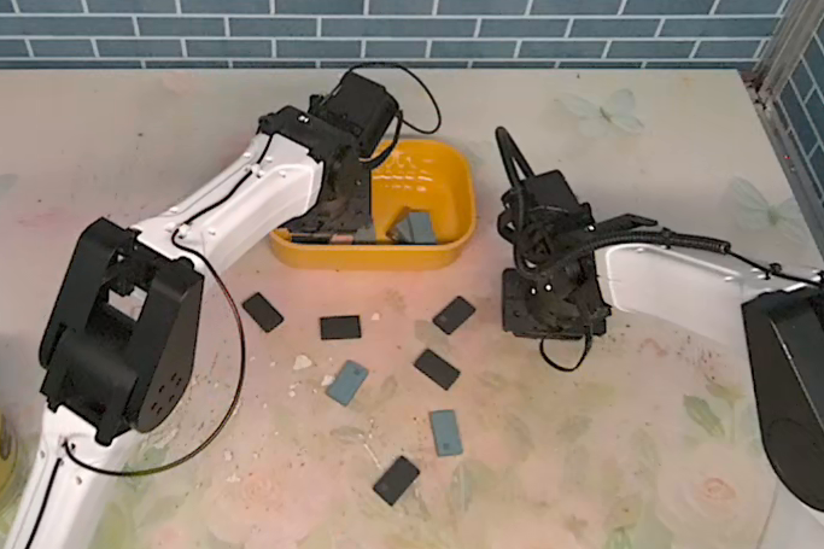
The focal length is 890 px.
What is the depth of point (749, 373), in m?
0.55
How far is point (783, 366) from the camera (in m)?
0.51
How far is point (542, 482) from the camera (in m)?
0.89
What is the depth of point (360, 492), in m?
0.88
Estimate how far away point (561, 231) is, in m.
0.80
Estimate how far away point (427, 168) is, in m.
1.11
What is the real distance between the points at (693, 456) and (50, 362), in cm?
66.0
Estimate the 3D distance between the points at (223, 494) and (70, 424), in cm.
31.0
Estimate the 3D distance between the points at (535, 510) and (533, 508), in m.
0.003
